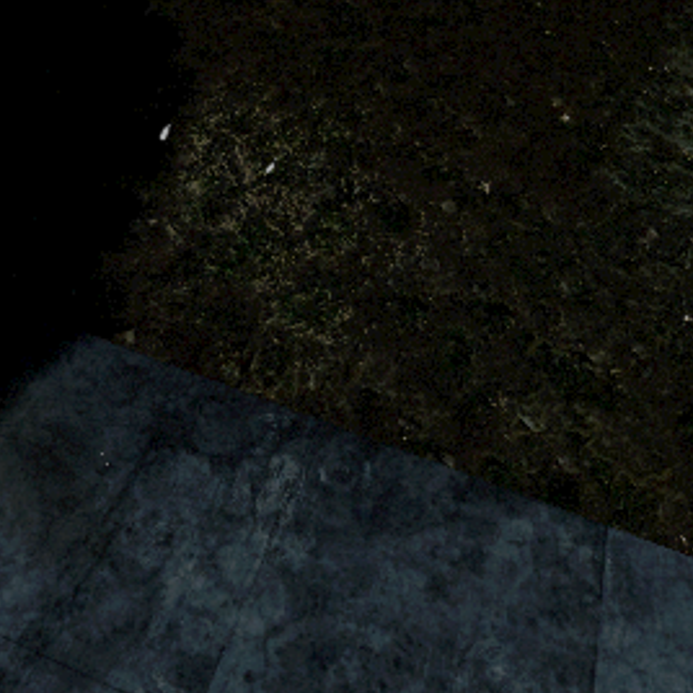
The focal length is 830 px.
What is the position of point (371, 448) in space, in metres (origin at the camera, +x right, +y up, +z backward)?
(0.10, -0.39, -3.74)

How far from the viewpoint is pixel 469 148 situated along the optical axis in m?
5.36

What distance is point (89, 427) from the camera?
3633 mm

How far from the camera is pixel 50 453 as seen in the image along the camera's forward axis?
11.6ft

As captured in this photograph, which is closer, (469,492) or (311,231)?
(469,492)

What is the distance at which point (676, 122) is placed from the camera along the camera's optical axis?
5.82 meters

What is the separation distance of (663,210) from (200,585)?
3.59m

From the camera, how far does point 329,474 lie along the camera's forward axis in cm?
365

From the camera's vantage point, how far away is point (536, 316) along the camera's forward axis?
178 inches

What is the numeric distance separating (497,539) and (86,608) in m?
1.58

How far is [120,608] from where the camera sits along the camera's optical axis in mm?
3222

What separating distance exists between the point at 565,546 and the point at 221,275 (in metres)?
2.10

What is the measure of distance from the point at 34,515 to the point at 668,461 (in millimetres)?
2772

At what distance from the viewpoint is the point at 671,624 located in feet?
11.3

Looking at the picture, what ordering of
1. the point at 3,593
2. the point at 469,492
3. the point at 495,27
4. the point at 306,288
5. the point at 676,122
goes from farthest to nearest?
1. the point at 495,27
2. the point at 676,122
3. the point at 306,288
4. the point at 469,492
5. the point at 3,593

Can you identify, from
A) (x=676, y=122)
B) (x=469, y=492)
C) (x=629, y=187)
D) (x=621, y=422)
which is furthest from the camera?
(x=676, y=122)

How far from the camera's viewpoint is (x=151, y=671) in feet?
10.2

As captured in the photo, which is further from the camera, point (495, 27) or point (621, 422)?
point (495, 27)

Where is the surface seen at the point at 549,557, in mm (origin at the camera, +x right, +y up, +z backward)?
(791, -774, -3550)

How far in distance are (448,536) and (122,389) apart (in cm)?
151

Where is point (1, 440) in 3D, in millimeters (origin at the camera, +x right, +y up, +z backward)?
(-1435, -355, -3546)

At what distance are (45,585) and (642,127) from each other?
4.71 m

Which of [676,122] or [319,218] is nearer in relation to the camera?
[319,218]
